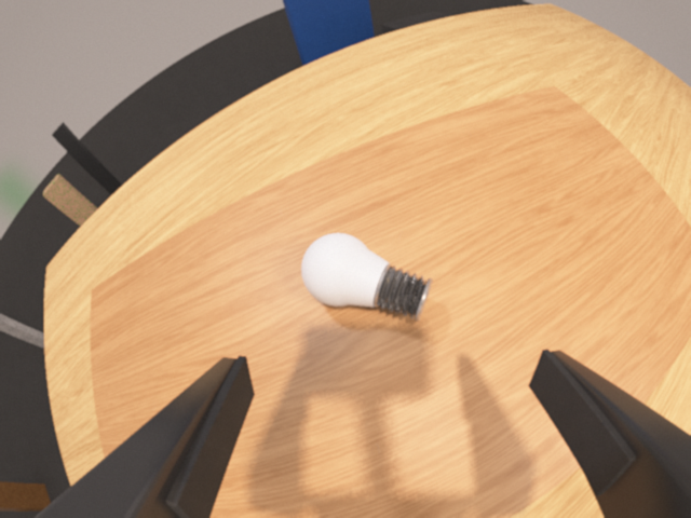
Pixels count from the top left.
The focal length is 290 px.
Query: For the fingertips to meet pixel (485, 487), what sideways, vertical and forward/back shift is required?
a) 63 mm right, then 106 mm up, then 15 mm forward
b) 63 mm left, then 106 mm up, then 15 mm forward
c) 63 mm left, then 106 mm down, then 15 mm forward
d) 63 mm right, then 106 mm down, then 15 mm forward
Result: d)
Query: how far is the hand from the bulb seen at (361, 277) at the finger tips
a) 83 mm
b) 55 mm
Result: a)
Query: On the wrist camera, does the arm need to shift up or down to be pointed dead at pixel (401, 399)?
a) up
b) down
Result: b)
